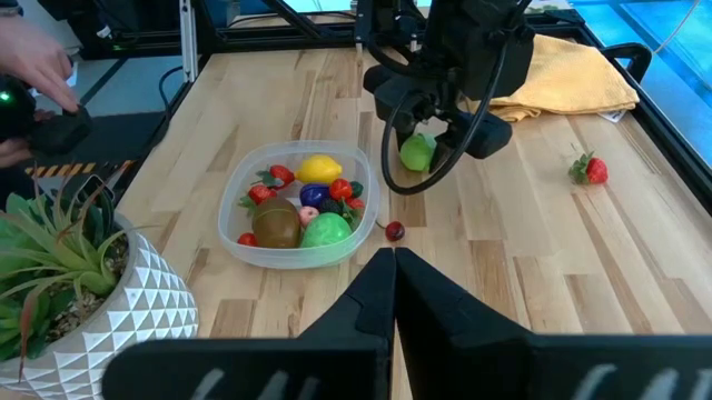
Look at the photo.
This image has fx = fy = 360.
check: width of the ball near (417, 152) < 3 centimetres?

No

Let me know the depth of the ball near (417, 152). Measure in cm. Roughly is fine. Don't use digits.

Forty-five centimetres

